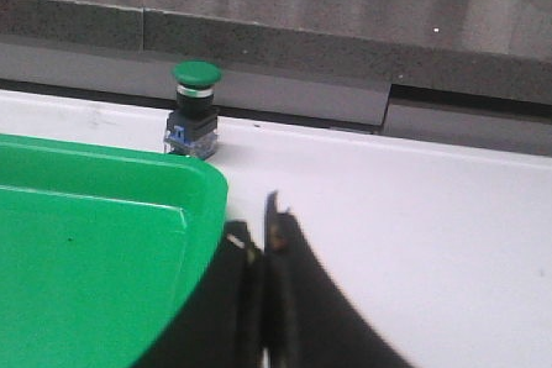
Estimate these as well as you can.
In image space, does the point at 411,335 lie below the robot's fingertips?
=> yes
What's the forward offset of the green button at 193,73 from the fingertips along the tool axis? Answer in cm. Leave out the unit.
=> 34.0
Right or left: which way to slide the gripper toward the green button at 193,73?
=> left
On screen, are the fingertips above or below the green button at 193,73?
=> below
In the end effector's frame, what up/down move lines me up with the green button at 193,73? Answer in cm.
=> down 7.2
